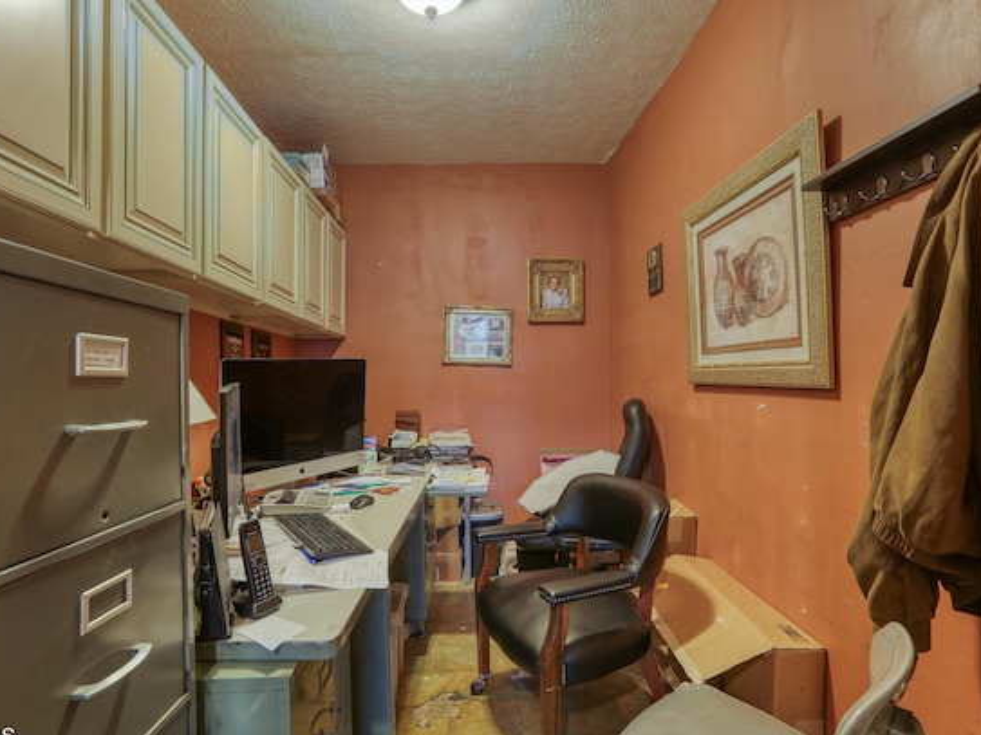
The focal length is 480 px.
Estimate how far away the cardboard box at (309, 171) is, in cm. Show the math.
Edges: (322, 145), (329, 194)
Real span parallel to the image plane ≈ 25.7 cm
Apparent span = √((329 - 322)² + (194 - 145)²) = 49 px
Distance = focal length × real span / apparent span = 480 × 25.7 / 49 = 251.8 cm
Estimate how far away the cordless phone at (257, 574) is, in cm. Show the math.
Edges: (241, 522), (266, 615)
Real span parallel to the image plane ≈ 21.0 cm
Apparent span = √((266 - 241)² + (615 - 522)²) = 96 px
Distance = focal length × real span / apparent span = 480 × 21.0 / 96 = 105.0 cm
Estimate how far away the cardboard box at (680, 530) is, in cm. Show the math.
Edges: (675, 498), (673, 554)
Real span parallel to the image plane ≈ 24.9 cm
Apparent span = √((675 - 673)² + (554 - 498)²) = 56 px
Distance = focal length × real span / apparent span = 480 × 24.9 / 56 = 213.4 cm
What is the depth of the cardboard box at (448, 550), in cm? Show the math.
Edges: (448, 528), (448, 581)
Real span parallel to the image plane ≈ 31.5 cm
Apparent span = 581 - 528 = 53 px
Distance = focal length × real span / apparent span = 480 × 31.5 / 53 = 285.3 cm
